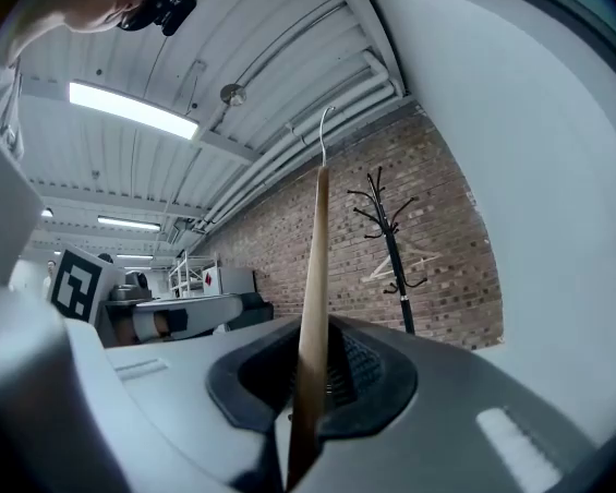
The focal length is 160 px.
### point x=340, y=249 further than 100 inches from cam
No.

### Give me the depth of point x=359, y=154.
1.390 meters.

